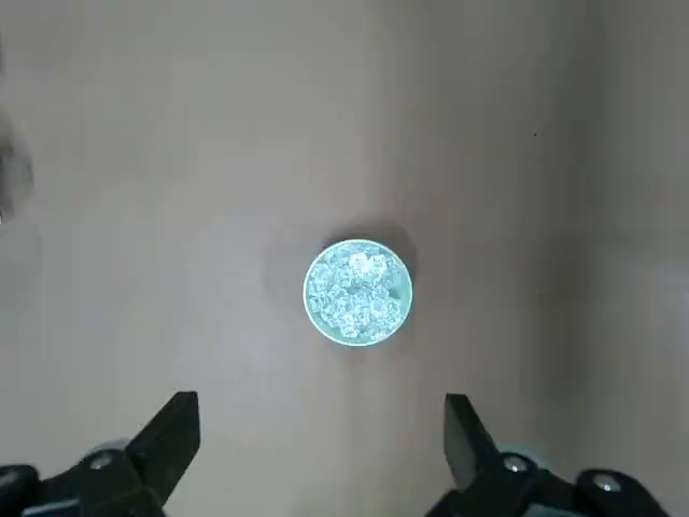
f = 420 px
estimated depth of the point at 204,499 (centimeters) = 61.0
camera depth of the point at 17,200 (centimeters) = 54.9
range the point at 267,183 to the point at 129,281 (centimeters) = 23.2
